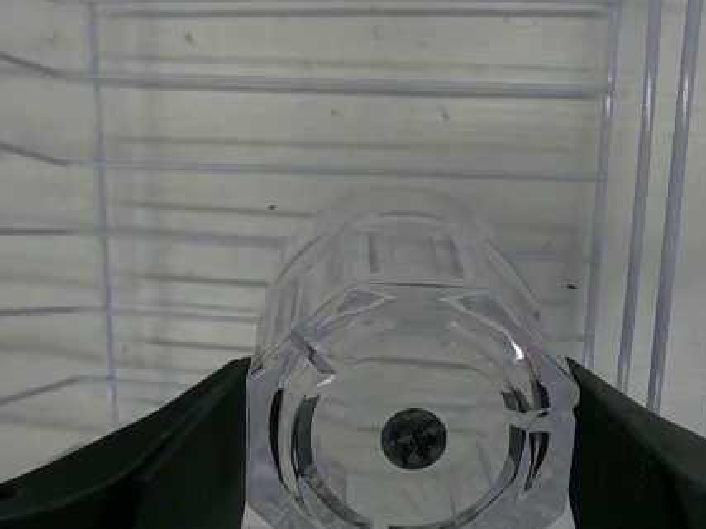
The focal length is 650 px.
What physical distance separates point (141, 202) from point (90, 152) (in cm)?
3.0

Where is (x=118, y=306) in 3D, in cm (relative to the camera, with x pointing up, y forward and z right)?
(-1.8, 29.3, -10.2)

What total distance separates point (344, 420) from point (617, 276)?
159 mm

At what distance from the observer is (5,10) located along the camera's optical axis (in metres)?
0.278

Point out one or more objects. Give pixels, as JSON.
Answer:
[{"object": "clear cup", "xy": [405, 419]}]

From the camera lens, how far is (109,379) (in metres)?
0.300

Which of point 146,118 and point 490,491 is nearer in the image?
point 490,491

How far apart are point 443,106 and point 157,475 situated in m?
0.192

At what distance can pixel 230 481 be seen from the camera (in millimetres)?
117

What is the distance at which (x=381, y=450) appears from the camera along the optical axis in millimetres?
126

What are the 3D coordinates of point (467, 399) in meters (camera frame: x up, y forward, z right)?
(-0.026, 0.123, 0.022)

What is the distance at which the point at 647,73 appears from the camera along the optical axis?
22.7 centimetres

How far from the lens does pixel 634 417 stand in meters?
0.099

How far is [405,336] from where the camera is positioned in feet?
0.394

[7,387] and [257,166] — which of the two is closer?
[257,166]

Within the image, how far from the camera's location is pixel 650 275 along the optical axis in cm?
24.0

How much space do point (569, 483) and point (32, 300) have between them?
0.260m
